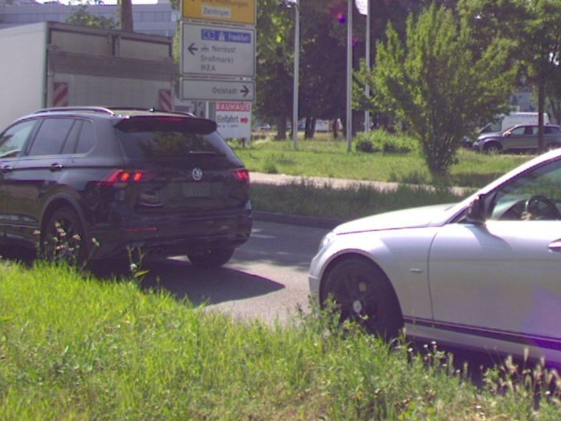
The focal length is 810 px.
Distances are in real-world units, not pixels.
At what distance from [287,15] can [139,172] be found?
13.2 metres

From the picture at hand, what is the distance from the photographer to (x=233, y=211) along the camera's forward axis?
26.7ft

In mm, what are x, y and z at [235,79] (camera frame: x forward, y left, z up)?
(18755, 1037, 2926)

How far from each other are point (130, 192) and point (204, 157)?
868 millimetres

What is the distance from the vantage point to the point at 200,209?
786 cm

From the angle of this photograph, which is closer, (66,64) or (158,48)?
(66,64)

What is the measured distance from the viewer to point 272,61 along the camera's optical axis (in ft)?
70.8

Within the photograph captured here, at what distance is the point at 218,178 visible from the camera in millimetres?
8022

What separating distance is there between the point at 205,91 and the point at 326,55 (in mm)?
43697

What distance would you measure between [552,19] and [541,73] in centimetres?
213

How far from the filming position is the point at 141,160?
7.57 m

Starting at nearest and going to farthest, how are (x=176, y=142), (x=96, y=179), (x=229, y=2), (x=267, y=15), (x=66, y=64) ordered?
(x=96, y=179) < (x=176, y=142) < (x=66, y=64) < (x=229, y=2) < (x=267, y=15)

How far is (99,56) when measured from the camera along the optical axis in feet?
47.2

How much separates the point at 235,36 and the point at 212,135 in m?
10.8

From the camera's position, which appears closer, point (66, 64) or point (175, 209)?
point (175, 209)

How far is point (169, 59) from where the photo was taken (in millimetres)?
15436

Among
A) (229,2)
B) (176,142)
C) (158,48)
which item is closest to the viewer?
(176,142)

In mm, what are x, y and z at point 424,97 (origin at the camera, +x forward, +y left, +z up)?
(22392, -4032, 3055)

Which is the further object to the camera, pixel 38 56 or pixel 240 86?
pixel 240 86

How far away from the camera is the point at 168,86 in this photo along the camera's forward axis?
50.2 ft

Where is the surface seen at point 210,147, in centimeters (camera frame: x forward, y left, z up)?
(806, 67, 60)

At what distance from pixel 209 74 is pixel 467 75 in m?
8.60

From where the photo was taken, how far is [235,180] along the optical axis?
819 centimetres
